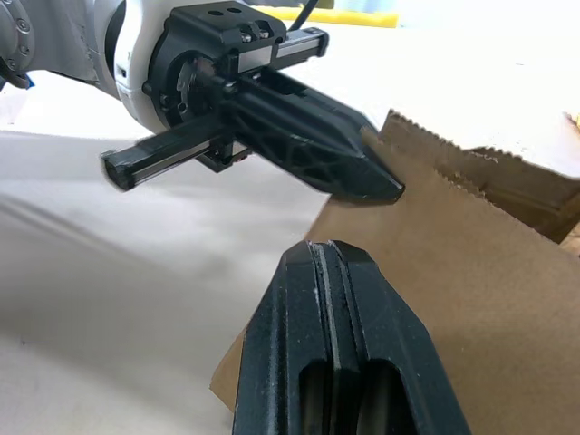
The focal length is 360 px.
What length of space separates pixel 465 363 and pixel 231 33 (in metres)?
0.13

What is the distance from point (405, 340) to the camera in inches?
2.41

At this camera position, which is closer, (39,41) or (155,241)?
(39,41)

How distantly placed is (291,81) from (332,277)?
103 millimetres

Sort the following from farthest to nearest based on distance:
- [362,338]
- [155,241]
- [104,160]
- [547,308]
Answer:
[155,241]
[104,160]
[547,308]
[362,338]

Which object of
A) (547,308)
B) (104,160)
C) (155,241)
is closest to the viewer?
(547,308)

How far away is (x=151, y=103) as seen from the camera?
0.505 ft

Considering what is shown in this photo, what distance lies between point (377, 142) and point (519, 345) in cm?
7.5

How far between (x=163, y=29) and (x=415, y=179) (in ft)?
0.36

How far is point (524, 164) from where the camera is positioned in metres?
0.12

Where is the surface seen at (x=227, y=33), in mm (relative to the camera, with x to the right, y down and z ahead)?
(-21, -67, 128)

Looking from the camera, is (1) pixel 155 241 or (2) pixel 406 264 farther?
(1) pixel 155 241

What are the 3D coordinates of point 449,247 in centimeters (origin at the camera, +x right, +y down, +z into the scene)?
(4.6, 0.8, 9.9)

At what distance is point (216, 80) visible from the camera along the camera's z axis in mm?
137

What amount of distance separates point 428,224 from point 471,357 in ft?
0.12

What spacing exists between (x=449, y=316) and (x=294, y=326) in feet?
0.18

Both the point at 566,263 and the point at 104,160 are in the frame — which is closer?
the point at 566,263

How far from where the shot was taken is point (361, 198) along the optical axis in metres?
0.12

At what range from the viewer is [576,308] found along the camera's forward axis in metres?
0.08

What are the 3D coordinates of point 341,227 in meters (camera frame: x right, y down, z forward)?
(0.019, 0.003, 0.122)

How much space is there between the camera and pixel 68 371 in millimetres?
173

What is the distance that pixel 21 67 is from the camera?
16.9cm

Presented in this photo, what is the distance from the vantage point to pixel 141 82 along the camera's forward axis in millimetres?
146
